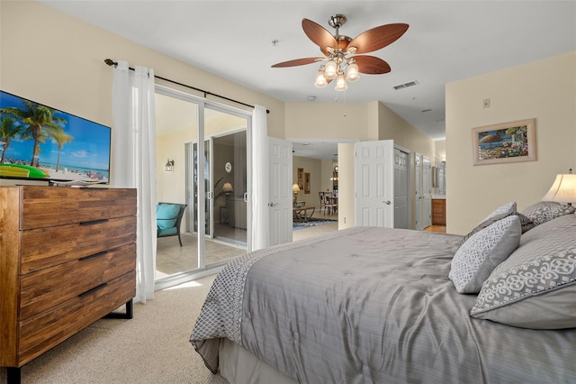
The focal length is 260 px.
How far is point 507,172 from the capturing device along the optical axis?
3.62 metres

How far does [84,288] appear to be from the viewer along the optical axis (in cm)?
182

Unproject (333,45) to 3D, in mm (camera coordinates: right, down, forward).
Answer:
(390, -1253, 2234)

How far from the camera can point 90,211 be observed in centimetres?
189

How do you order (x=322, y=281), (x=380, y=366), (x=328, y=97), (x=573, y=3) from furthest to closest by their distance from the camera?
(x=328, y=97)
(x=573, y=3)
(x=322, y=281)
(x=380, y=366)

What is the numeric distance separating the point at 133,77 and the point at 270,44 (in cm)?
153

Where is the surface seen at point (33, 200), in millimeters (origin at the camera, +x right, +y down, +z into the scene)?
(-1451, 49, 1488)

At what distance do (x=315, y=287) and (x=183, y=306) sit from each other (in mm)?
1950

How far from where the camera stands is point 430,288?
1152 millimetres

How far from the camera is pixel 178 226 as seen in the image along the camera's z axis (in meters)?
3.91

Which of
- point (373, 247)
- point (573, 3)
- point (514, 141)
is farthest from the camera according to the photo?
point (514, 141)

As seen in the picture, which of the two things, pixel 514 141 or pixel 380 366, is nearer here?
pixel 380 366

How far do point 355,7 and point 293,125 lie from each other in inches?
106

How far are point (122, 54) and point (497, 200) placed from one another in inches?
200

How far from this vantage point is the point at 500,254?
3.62 ft

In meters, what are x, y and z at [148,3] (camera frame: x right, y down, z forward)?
(-1.23, -1.66, 2.30)

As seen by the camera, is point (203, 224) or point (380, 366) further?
point (203, 224)

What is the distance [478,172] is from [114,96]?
4.79 meters

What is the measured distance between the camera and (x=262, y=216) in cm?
423

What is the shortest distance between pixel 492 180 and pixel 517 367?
380cm

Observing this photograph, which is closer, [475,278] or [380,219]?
[475,278]

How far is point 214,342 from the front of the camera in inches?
62.8

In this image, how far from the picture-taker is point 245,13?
240 centimetres
